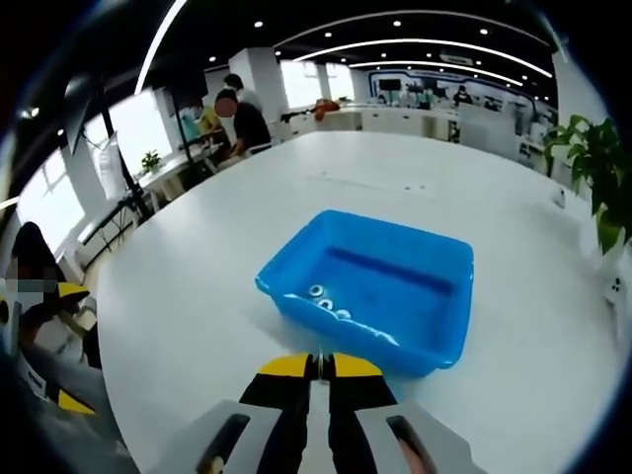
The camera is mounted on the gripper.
If I'm looking through this camera, how far away is the white table seen at (x=189, y=297)? -> 23.4 centimetres
How much farther than the smooth blue rectangular container seen at (x=420, y=350) is the point at (x=173, y=334) from the camera? -> 8.5 centimetres
What is the Euclidean distance between the white table seen at (x=189, y=297) and the point at (x=258, y=106)? -> 213.9 centimetres
depth from camera for the point at (x=168, y=303) -> 23.0 centimetres
Okay, the point at (x=258, y=106) versus the point at (x=405, y=157): which one's closer to the camera? -> the point at (x=405, y=157)
Quick one: the point at (x=142, y=302) or the point at (x=290, y=271), which is farther out from the camera? -> the point at (x=142, y=302)
Tell me how far it is between the point at (x=405, y=157) and the smooth blue rectangular container seen at (x=420, y=350). -> 54.4 centimetres
